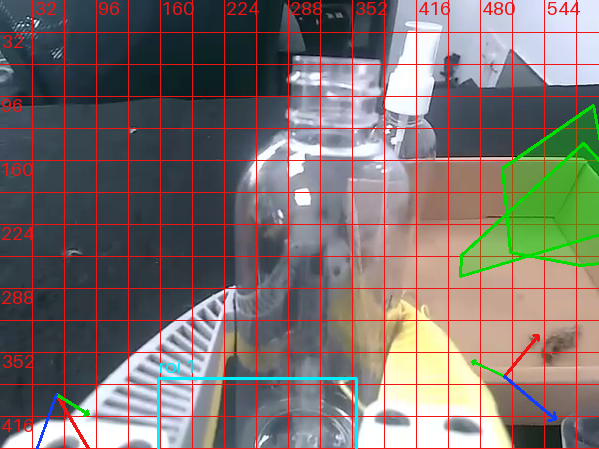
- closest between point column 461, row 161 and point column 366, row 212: point column 366, row 212
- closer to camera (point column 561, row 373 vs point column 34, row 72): point column 561, row 373
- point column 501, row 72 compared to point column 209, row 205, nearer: point column 209, row 205
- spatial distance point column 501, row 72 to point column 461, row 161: 49.9 inches
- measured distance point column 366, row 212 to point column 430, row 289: 8.0 inches
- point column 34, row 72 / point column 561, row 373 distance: 29.4 inches
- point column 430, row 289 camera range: 10.7 inches
